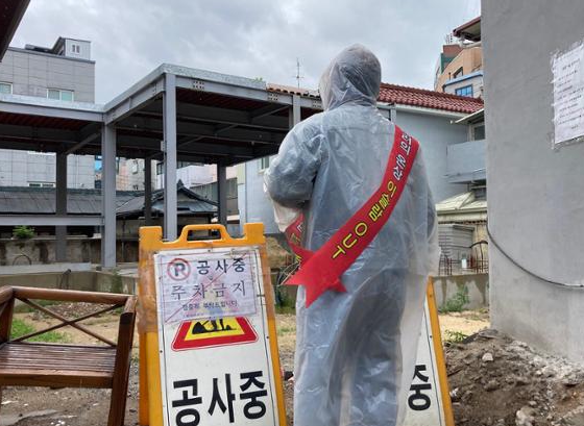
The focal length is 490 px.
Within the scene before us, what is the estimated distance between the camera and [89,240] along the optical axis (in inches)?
608

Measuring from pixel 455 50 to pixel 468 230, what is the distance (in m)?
28.2

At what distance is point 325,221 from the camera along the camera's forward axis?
6.64 ft

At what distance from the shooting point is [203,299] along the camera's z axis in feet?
8.17

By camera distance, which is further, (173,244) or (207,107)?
(207,107)

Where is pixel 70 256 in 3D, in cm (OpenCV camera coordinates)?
(-689, 136, 1510)

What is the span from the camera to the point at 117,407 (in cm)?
213

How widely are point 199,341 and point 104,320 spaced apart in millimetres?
5376

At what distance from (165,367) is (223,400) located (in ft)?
1.09

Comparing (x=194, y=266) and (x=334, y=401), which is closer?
(x=334, y=401)

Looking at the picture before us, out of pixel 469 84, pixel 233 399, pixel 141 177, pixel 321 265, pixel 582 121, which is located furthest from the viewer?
pixel 141 177

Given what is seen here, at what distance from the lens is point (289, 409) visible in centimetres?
305

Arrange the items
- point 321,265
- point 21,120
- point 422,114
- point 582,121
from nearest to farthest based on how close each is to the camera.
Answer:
point 321,265 < point 582,121 < point 21,120 < point 422,114

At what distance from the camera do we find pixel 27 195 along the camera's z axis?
57.0 feet

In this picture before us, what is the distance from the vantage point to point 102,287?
8960mm

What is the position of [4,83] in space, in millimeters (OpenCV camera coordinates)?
(-11041, -4969, 18673)

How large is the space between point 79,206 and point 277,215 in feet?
56.9

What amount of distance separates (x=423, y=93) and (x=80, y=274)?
1076 centimetres

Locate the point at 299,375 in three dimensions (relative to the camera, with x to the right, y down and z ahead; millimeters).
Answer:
(31, 650, 1959)

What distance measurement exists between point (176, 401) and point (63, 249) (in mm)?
10329

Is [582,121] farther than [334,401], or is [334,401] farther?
[582,121]

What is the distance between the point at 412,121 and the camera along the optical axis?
13.7 meters

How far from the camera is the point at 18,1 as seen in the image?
27.9ft
